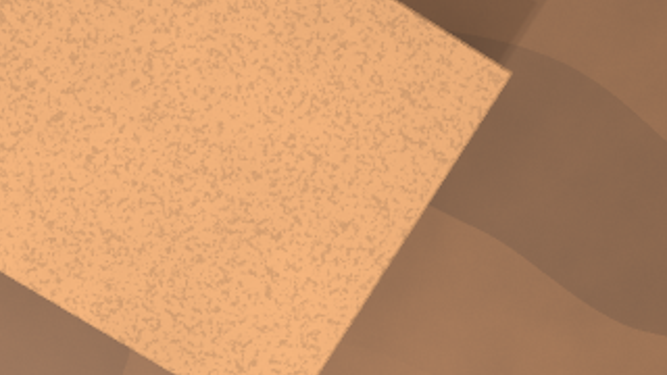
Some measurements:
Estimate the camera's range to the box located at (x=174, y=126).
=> 13.3 inches
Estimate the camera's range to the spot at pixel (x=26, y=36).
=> 13.2 inches
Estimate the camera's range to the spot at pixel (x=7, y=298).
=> 15.3 inches
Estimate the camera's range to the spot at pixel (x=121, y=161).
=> 13.4 inches
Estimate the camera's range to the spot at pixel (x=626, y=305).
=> 15.3 inches
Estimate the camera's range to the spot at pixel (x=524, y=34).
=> 14.9 inches
